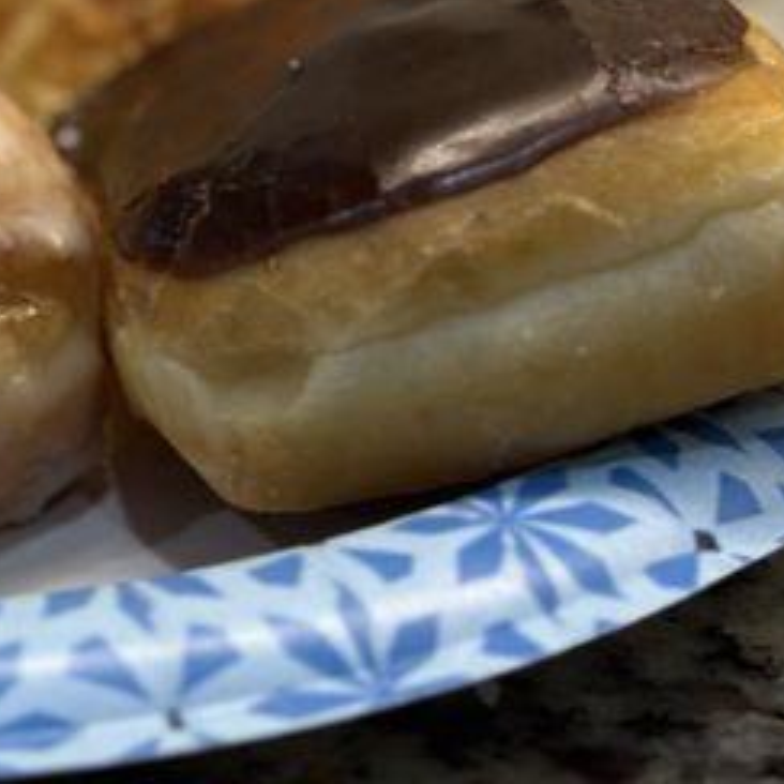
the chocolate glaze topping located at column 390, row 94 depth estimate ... 333 mm
